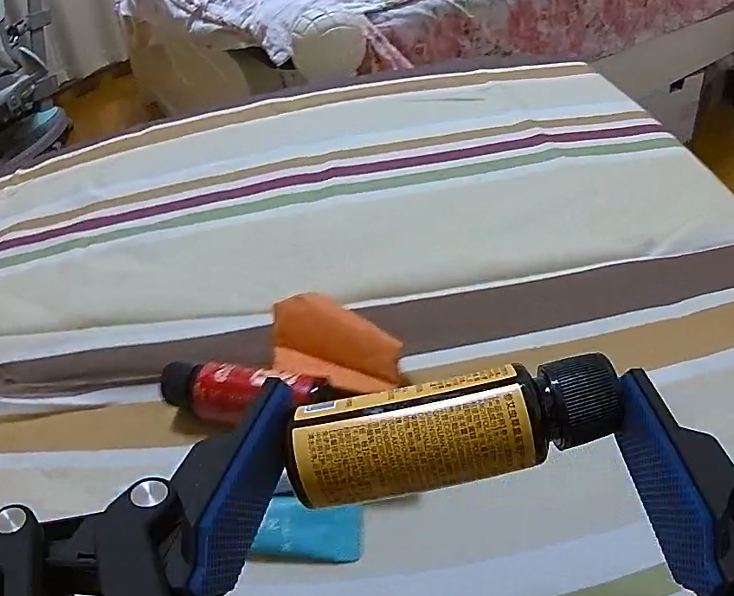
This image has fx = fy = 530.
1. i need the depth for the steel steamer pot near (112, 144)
The camera can't see the steel steamer pot from here.
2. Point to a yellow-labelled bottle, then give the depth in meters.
(419, 438), 0.102 m
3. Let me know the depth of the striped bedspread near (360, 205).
About 0.296 m
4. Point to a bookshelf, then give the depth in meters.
I'd need a view that shows the bookshelf, and this one doesn't.
